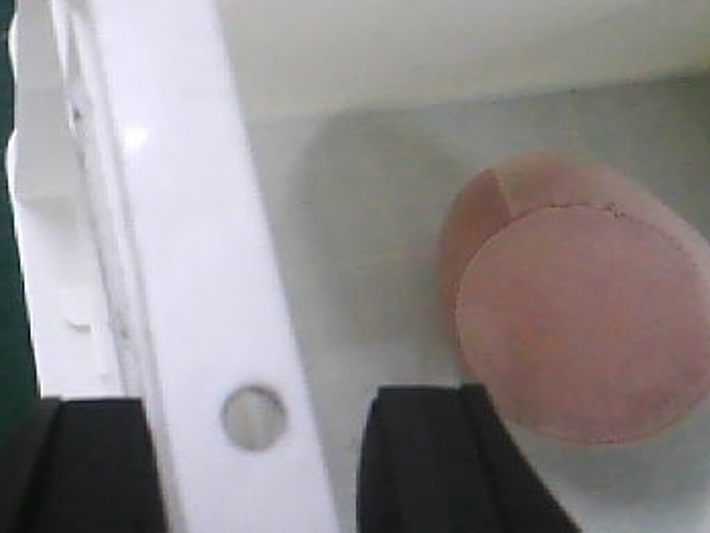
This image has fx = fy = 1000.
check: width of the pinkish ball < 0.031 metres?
no

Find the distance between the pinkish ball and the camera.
0.297 metres

